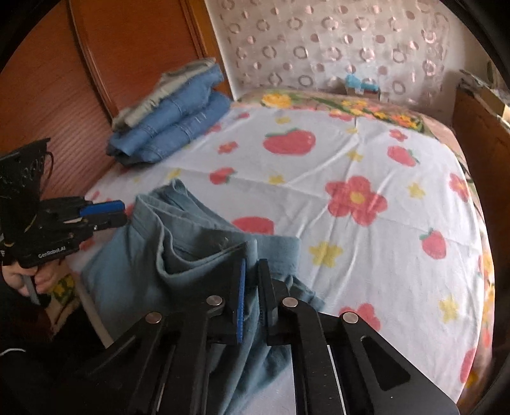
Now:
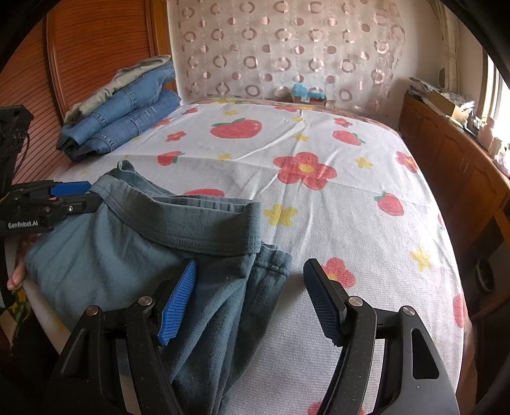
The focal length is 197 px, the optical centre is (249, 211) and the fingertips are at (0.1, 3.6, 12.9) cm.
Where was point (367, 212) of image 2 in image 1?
[409, 254]
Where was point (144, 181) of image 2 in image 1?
[194, 204]
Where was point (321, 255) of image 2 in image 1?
[356, 299]
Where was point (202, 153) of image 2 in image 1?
[254, 172]
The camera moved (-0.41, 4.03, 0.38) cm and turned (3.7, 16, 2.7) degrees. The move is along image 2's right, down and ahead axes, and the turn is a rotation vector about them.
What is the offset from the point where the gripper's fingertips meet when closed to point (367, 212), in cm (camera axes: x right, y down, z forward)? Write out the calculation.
Match in image 1: (409, 254)
Lens distortion: too large to triangulate
Depth ≈ 15.4 cm
Right of the camera ≈ 10.6 cm
Down from the camera ≈ 0.1 cm
From the fingertips = (right, down, depth) - fingertips = (10.6, 0.1, 15.4) - (0.1, 3.6, 12.9) = (10.5, -3.5, 2.5) cm
Between the fingers? no
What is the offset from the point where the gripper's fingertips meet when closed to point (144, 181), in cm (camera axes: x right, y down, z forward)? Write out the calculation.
Match in image 1: (194, 204)
Lens distortion: too large to triangulate
Depth ≈ 18.5 cm
Right of the camera ≈ -11.1 cm
Down from the camera ≈ -3.2 cm
From the fingertips = (right, down, depth) - fingertips = (-11.1, -3.2, 18.5) - (0.1, 3.6, 12.9) = (-11.2, -6.8, 5.6) cm
Between the fingers? no
